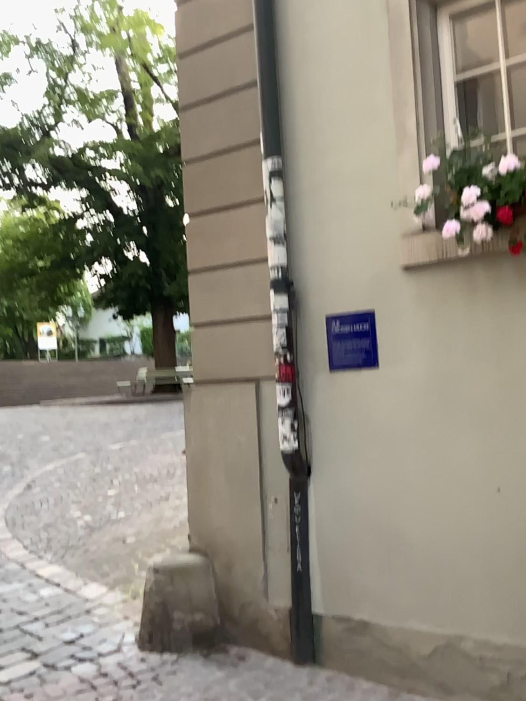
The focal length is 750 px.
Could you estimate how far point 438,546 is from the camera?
3.35 m

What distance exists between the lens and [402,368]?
346 cm

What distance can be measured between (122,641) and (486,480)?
83.0 inches

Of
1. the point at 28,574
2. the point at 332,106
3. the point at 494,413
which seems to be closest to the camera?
the point at 494,413

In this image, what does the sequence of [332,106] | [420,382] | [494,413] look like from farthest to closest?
[332,106], [420,382], [494,413]

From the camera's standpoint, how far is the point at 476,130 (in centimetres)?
350

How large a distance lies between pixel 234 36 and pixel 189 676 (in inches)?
130

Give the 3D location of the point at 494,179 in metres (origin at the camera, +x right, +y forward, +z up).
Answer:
(0.94, 3.01, 0.70)

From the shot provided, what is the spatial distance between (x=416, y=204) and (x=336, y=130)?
23.7 inches

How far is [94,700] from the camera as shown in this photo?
133 inches

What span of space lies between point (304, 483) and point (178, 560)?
959 mm

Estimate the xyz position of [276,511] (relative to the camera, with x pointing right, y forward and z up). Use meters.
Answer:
(0.07, 3.86, -0.83)

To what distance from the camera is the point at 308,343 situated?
3.76 meters

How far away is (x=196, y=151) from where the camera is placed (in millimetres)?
4225

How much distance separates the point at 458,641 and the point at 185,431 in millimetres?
1785

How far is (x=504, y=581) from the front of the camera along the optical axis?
125 inches

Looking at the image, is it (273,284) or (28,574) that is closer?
(273,284)

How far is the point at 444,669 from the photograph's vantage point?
3303 millimetres

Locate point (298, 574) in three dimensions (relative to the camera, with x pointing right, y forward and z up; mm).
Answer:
(174, 3764, -1123)

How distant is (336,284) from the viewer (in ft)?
12.1

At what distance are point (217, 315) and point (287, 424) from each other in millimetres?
784
